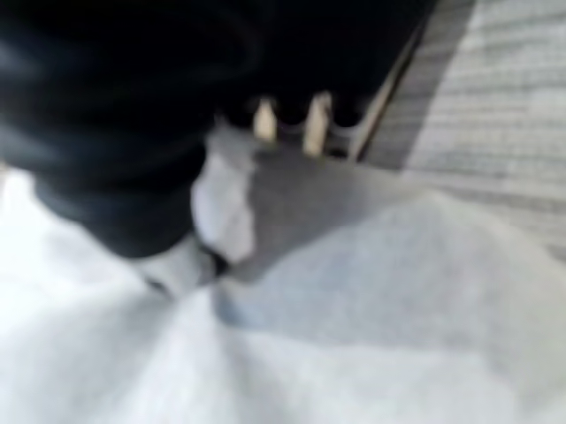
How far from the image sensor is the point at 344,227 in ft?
0.352

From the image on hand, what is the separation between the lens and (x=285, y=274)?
0.103m

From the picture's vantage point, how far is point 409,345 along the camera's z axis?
87 mm

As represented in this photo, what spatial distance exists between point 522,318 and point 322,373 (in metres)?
0.065

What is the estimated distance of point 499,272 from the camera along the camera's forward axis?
0.312 feet

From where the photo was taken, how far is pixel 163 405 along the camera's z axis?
0.088 metres

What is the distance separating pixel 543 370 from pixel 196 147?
0.113 meters

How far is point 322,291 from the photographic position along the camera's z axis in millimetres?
98

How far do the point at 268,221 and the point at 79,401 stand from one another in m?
0.090

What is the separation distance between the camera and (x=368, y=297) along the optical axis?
9.5cm

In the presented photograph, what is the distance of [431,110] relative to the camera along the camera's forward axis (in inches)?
15.19

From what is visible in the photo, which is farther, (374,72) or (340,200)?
(340,200)

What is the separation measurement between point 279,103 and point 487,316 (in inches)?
4.25

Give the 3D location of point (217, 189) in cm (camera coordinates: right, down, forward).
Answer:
(-2.3, -1.6, 12.6)

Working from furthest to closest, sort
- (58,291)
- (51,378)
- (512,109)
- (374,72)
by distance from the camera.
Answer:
(512,109) → (58,291) → (51,378) → (374,72)

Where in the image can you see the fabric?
[371, 335]

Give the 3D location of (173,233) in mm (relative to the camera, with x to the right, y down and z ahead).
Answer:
(-26, 2, 76)

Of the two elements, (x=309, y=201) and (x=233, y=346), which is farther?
(x=309, y=201)
